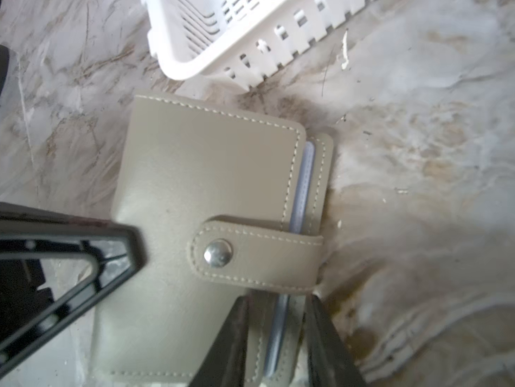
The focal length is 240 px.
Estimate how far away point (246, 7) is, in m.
0.14
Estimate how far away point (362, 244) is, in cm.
9.7
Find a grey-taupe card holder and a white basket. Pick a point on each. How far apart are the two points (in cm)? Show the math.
Grey-taupe card holder: pixel (208, 179), depth ~ 9.0 cm
White basket: pixel (203, 32), depth ~ 14.4 cm
Difference in the image plane ~ 8.4 cm
Depth difference = 14.4 - 9.0 = 5.4 cm
Straight-line distance = sqrt(difference in the image plane**2 + depth difference**2) = sqrt(8.4**2 + 5.4**2) = 10.0 cm
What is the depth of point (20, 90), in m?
0.30
